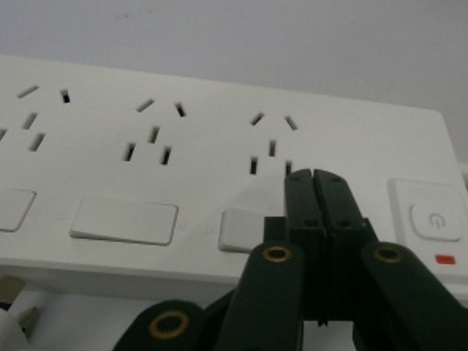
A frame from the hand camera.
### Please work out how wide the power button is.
1.8 centimetres

